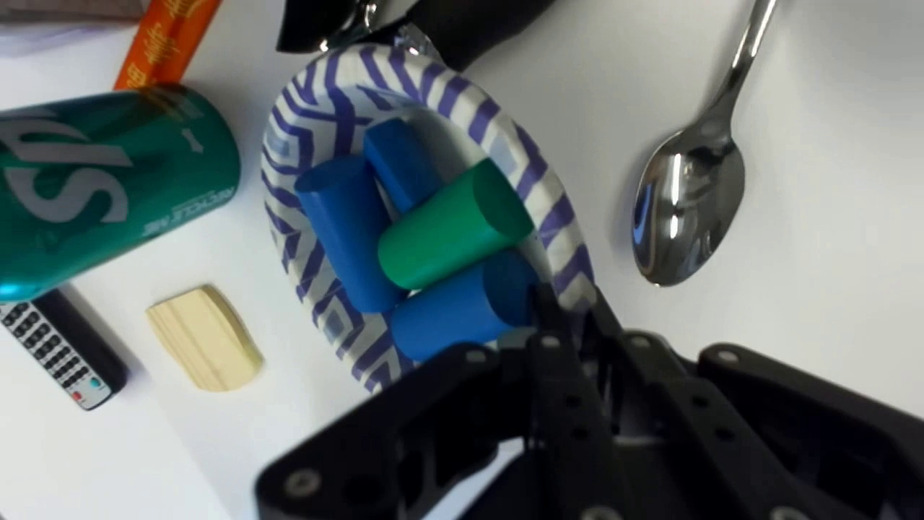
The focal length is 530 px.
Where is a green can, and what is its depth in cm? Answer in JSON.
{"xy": [109, 180], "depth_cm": 20.4}
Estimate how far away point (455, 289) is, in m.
0.20
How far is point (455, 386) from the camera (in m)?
0.11
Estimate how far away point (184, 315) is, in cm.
33.9
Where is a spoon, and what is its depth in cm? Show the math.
Position in the image: (690, 205)
Edge pixels: (647, 280), (758, 49)
Span in the image = √((758 - 647)² + (280 - 49)²) = 256 px
Actual span ≈ 9.0 cm
Distance from the camera = focal length × actual span / span in the image = 530 × 9.0 / 256 = 18.6 cm
